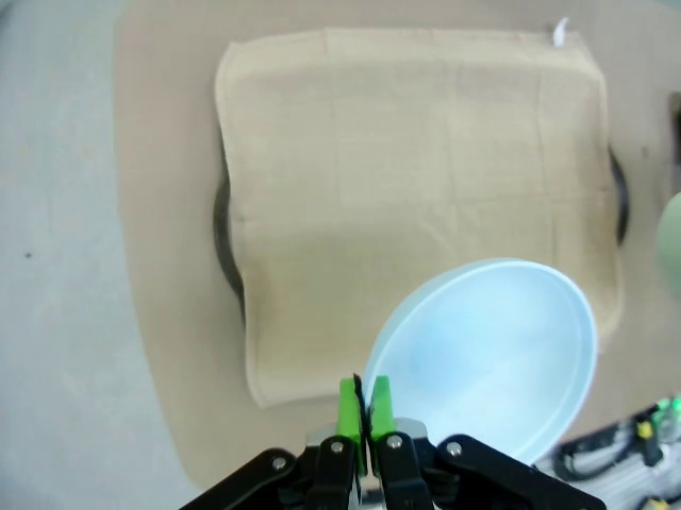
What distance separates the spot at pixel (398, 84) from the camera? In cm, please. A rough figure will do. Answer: approx. 34 centimetres
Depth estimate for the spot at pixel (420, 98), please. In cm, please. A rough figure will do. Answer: approx. 34 centimetres
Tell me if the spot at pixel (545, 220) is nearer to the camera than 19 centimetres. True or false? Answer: false
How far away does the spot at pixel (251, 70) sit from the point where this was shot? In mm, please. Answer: approx. 321 millimetres
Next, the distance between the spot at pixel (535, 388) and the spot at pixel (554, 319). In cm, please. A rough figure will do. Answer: approx. 4 centimetres
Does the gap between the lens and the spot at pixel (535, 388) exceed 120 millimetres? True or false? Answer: true
